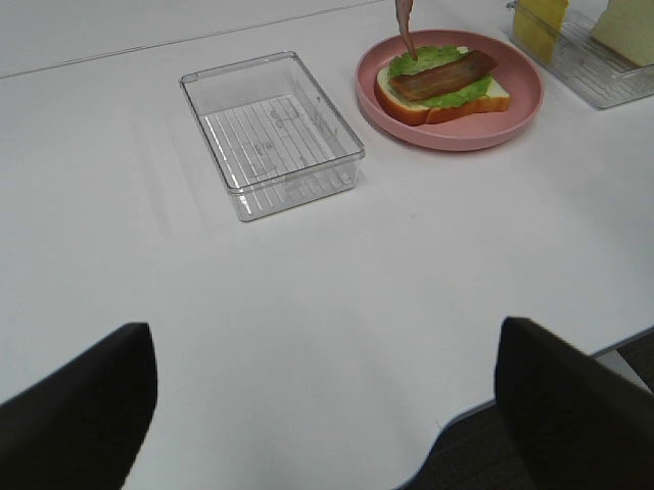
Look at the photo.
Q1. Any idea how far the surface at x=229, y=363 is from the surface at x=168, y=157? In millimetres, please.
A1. roughly 247 mm

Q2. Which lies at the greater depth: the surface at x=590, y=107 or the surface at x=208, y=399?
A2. The farther one is the surface at x=590, y=107.

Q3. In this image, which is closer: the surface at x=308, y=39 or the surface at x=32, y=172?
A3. Going with the surface at x=32, y=172.

